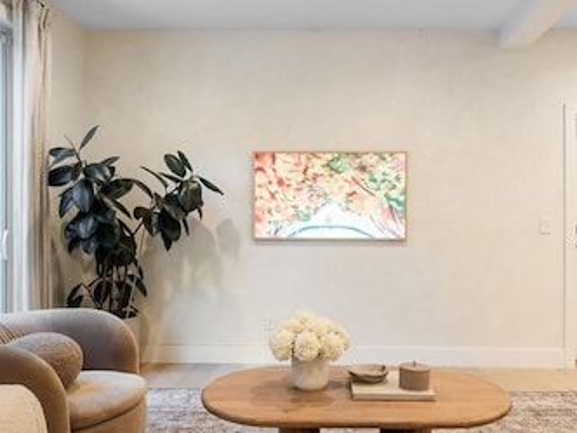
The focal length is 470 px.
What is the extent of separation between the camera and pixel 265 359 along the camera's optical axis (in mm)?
3955

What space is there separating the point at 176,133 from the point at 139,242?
0.98 meters

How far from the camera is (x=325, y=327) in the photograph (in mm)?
2026

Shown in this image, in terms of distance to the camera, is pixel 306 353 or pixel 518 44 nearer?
pixel 306 353

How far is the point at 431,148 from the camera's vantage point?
3.86m

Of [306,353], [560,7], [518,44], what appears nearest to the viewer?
[306,353]

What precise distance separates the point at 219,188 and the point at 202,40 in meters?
1.25

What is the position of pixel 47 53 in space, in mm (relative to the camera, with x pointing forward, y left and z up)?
(3455, 1639, 1122)

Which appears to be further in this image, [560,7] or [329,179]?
[329,179]

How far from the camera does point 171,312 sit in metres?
4.05

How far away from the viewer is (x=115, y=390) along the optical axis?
2124 millimetres

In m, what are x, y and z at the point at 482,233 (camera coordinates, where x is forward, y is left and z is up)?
(3.79, -1.63, -0.15)

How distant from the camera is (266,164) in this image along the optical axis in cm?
397

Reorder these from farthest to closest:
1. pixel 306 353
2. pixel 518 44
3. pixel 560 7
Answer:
1. pixel 518 44
2. pixel 560 7
3. pixel 306 353

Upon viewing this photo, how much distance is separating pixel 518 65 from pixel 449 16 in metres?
0.75

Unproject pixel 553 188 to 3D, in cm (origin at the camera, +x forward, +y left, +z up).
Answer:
(373, -222, 23)

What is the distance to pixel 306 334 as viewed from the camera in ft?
6.47

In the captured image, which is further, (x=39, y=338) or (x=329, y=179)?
(x=329, y=179)

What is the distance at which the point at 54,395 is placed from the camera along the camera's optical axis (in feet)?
5.84

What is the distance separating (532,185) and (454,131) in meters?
0.79

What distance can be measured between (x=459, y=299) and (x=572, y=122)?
1.74 metres

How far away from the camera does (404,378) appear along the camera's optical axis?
1.95 meters

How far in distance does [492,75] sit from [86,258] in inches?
146
